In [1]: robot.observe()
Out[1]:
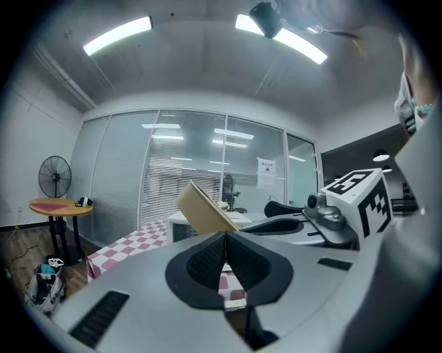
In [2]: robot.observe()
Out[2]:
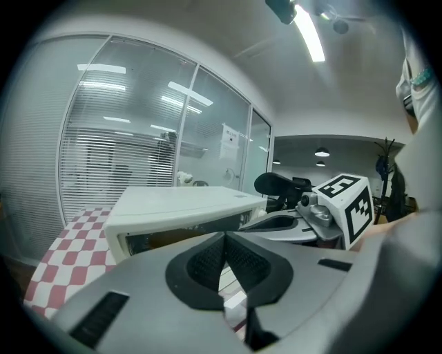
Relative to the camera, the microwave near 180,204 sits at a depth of 0.21 meters.
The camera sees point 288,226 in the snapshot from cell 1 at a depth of 0.12 meters.
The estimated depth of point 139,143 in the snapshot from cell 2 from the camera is 0.71 meters.
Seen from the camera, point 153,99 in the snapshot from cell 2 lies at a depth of 0.70 meters.
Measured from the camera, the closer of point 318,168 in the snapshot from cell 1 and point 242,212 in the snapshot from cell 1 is point 242,212 in the snapshot from cell 1.
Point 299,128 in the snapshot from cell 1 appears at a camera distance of 1.71 meters.
